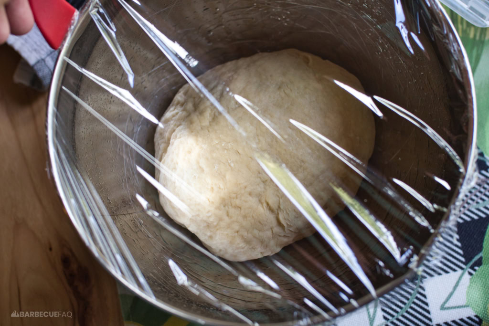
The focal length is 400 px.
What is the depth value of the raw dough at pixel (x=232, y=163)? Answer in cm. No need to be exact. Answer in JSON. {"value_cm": 29}
